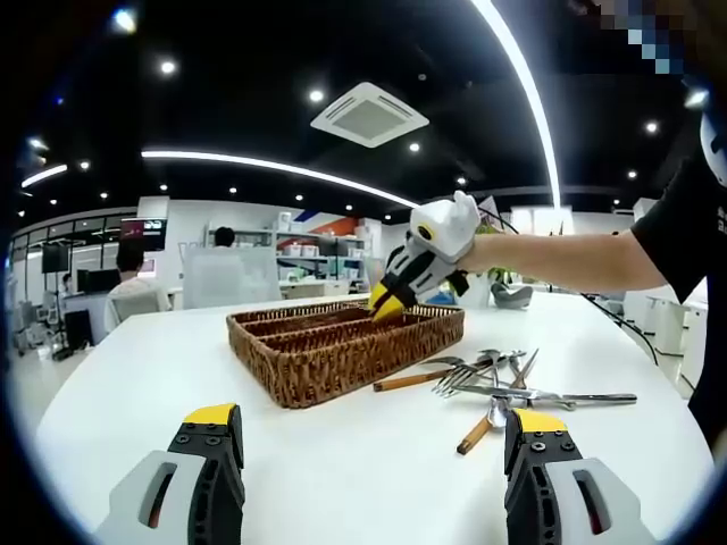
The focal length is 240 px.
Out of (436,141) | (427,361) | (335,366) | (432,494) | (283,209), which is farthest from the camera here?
(283,209)

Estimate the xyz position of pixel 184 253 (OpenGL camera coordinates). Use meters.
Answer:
(-0.813, 0.173, -0.766)

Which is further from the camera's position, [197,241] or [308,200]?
[308,200]

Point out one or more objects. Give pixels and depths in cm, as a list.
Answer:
- white bench [341,454]: 13.0 cm

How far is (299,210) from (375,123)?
3140 millimetres

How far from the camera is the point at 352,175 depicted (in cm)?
368.1

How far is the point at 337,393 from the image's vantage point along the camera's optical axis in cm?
21.5

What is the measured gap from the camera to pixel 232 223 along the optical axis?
3724 mm

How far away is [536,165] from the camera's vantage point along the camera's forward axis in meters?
2.728

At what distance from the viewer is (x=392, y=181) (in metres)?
3.961

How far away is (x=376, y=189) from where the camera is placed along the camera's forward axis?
4.063 meters

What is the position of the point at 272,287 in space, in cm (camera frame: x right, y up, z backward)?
(-47.6, 3.0, -102.4)

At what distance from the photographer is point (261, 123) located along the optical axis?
1991 mm

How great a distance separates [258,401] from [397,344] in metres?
0.164

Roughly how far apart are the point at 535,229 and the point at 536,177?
112.2 cm

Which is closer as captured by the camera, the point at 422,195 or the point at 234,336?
the point at 234,336

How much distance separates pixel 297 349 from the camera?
27.4 cm

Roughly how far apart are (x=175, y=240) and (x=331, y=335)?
4576 millimetres
